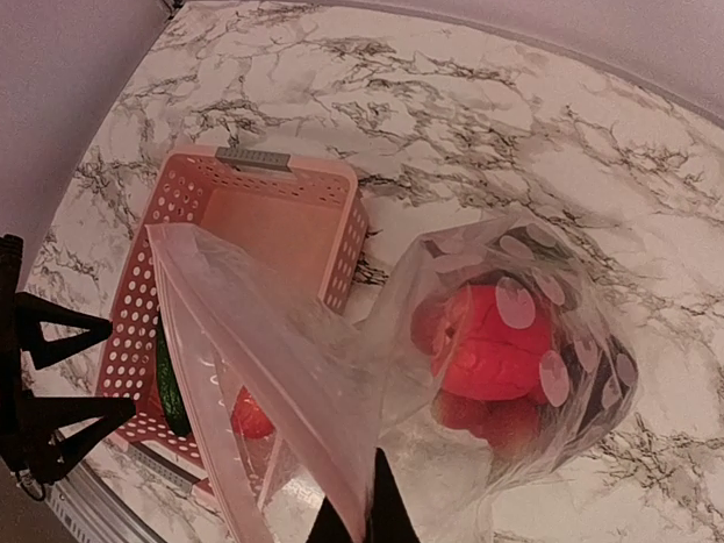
distance from camera to the spot at pixel (557, 214) - 34.1 cm.
distance from camera to the spot at pixel (568, 34) - 36.6 cm.
distance from camera to the spot at pixel (181, 118) - 47.9 cm.
distance from camera to the spot at pixel (600, 506) - 27.4 cm.
distance from camera to the spot at pixel (95, 354) - 43.2 cm.
